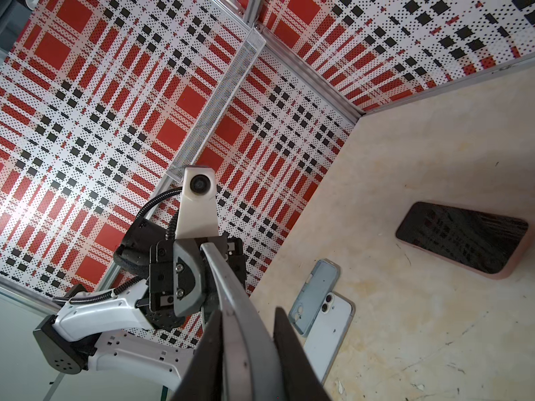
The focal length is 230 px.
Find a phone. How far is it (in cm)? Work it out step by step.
Position in the image: (335, 312)
Edges: (310, 331), (341, 344)
Span in pixels = sqrt((341 - 310)^2 + (344 - 331)^2) = 34 px
Physical span ≈ 6.4 cm
Distance = focal length * physical span / span in pixels = 230 * 6.4 / 34 = 43.3 cm
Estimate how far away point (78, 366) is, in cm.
40.0
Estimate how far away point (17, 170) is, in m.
0.646
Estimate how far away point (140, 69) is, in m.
0.669
